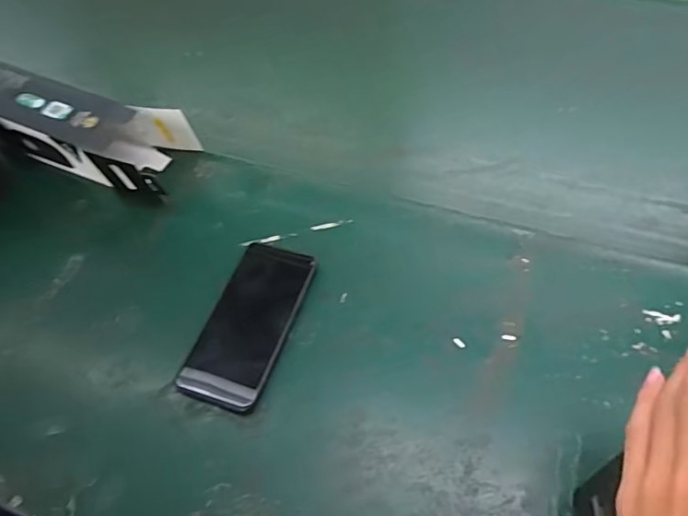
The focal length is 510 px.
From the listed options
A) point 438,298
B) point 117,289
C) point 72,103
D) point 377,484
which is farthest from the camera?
point 72,103

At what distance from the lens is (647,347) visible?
0.450 meters

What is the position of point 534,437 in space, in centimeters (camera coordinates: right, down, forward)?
(15.7, 14.7, 41.8)

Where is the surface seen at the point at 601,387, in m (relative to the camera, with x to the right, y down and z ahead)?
(0.221, 0.111, 0.434)

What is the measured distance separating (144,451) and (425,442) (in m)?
0.235

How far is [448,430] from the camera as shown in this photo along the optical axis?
42.7cm

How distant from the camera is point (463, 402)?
439mm

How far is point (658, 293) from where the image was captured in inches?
18.77

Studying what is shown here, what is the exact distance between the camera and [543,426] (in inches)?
16.64

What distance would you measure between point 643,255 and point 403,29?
0.563 metres

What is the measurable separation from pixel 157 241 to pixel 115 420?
0.207 meters

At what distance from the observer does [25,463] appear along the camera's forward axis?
43.5cm

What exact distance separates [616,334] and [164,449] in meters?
0.410

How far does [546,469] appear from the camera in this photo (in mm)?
404

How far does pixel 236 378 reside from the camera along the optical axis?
1.478 feet

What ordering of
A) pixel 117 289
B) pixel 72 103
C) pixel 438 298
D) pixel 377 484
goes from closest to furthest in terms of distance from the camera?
pixel 377 484 → pixel 438 298 → pixel 117 289 → pixel 72 103

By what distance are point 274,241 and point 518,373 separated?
276 mm

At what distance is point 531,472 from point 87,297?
45.7 centimetres

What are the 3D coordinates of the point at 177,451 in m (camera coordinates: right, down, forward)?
(-0.140, 0.163, 0.432)

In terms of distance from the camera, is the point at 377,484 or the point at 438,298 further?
the point at 438,298

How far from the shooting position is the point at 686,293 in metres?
0.474

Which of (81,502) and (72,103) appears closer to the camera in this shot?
(81,502)

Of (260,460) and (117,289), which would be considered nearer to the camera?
(260,460)
